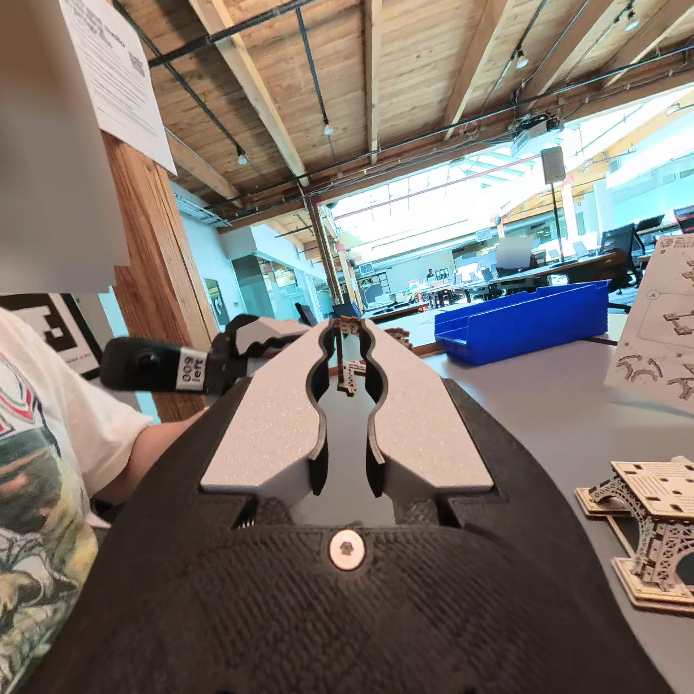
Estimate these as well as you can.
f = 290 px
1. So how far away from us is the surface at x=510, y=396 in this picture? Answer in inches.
The camera is 16.2 in from the surface at x=510, y=396.
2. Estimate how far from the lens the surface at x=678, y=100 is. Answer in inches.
Approximately 177.0 in.
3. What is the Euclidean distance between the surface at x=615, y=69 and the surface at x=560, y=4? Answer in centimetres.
Somewhere around 190.5 cm.
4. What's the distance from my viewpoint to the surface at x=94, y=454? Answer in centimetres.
About 34.0 cm from the camera.
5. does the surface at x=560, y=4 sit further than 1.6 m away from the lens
yes
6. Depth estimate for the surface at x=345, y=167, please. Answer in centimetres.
497.3 cm or so.
